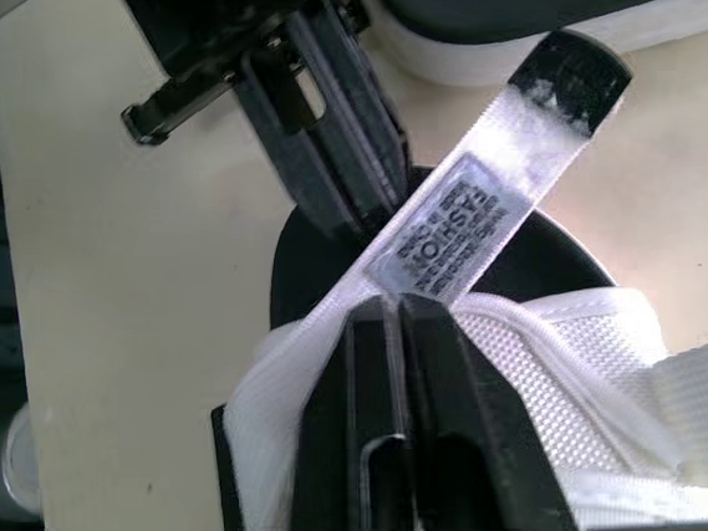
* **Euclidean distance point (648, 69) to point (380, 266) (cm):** 10.9
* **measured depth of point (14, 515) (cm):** 27.8
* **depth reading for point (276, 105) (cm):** 11.3
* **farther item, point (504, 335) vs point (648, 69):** point (648, 69)
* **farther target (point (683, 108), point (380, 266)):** point (683, 108)
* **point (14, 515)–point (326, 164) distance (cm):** 30.4
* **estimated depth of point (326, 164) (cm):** 11.3
